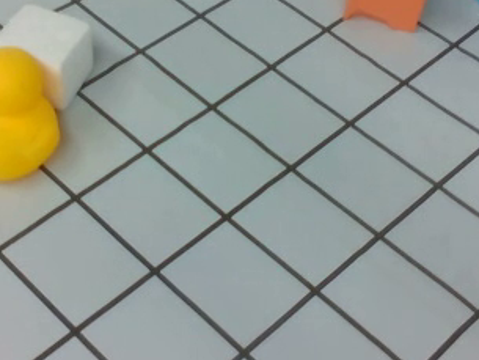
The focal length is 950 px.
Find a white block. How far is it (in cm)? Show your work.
Location: (44, 47)
Edge pixels: (15, 12), (87, 79)
Size in pixels = √((87 − 15)² + (79 − 12)²) = 98 px
Physical size ≈ 4.3 cm
Depth = focal length × physical size / size in pixels = 950 × 4.3 / 98 = 41.7 cm
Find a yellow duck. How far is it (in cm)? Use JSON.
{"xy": [2, 120], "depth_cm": 38.7}
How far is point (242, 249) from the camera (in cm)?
37.4
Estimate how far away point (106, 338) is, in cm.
34.4
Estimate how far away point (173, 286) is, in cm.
36.1
